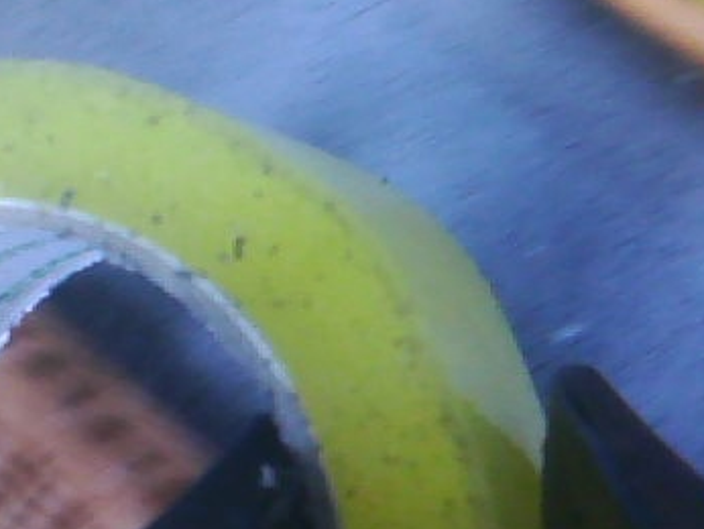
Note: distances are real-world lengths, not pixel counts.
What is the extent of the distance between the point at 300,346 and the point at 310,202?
1.4 cm

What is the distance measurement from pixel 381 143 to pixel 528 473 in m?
0.20

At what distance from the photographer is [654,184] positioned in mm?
274

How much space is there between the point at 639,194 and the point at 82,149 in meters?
0.20

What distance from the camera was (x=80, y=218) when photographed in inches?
4.00

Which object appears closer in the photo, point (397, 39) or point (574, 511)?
point (574, 511)

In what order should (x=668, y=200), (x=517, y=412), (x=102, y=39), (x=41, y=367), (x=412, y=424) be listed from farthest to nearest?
(x=102, y=39) → (x=668, y=200) → (x=41, y=367) → (x=517, y=412) → (x=412, y=424)

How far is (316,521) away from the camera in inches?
3.68

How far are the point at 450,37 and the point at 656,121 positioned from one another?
0.223 feet

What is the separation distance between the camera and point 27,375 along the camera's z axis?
0.26 m

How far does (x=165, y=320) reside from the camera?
299mm

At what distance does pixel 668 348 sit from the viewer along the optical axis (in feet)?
0.86

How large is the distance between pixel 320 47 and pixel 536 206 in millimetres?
87

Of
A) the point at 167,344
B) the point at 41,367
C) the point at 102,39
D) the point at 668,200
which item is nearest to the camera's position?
the point at 41,367

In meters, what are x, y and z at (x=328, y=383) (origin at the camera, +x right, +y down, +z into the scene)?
(-0.002, 0.011, 0.095)

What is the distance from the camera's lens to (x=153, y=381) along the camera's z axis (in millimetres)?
294

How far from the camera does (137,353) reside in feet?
0.98

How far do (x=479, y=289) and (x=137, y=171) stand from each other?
0.05 m

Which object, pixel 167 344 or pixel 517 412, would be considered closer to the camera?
pixel 517 412

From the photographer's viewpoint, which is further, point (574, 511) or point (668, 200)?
point (668, 200)

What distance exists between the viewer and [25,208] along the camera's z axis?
103 mm

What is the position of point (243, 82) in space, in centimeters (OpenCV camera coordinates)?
(-3.4, -5.7, 31.6)

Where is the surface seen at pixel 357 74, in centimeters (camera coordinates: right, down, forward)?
(0.2, -5.9, 30.7)
